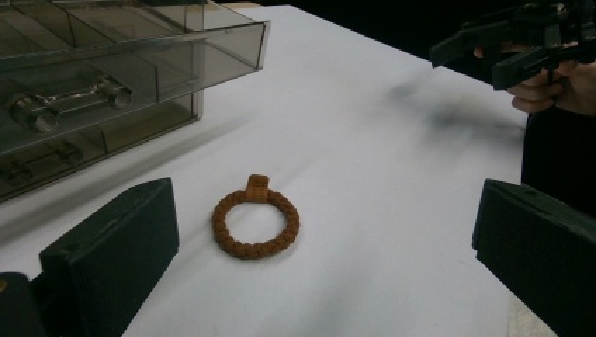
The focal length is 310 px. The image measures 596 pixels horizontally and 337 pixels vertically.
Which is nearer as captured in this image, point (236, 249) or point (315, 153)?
point (236, 249)

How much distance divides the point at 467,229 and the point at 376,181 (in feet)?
0.25

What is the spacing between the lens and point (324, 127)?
298 millimetres

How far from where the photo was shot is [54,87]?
0.10m

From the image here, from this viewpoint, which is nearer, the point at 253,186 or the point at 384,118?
the point at 253,186

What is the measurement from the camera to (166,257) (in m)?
0.08

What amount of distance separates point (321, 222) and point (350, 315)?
0.202 ft

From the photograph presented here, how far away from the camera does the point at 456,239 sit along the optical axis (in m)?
0.22

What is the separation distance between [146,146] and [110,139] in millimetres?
26

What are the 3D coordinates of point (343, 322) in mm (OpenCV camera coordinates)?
(23, 79, 156)

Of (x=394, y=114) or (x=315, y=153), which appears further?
(x=394, y=114)

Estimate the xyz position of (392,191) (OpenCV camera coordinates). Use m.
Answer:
(0.076, 0.018, 0.246)

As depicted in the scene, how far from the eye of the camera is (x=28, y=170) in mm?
167

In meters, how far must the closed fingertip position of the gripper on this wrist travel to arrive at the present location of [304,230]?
0.09

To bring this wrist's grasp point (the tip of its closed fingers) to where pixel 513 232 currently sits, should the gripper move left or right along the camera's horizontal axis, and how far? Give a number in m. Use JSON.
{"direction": "right", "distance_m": 0.042}

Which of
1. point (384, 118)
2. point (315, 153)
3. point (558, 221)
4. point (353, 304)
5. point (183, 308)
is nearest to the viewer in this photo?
point (558, 221)

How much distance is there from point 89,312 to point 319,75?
37.4 centimetres

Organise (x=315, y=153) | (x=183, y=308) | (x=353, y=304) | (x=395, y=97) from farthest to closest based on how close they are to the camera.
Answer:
(x=395, y=97), (x=315, y=153), (x=353, y=304), (x=183, y=308)

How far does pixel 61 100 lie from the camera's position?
10.1 cm

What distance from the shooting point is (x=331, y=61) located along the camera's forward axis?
439mm

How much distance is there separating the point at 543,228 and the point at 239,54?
0.514ft

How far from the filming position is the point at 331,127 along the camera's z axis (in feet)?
0.98

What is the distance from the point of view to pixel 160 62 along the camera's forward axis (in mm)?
130

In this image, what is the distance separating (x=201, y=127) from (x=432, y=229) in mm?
198

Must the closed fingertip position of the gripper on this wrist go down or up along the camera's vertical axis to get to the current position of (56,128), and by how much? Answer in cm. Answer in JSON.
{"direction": "up", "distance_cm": 2.0}

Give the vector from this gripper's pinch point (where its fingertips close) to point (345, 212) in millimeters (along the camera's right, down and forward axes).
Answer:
(23, 24, 102)

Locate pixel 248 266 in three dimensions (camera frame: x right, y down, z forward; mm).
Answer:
(-28, 54, 168)
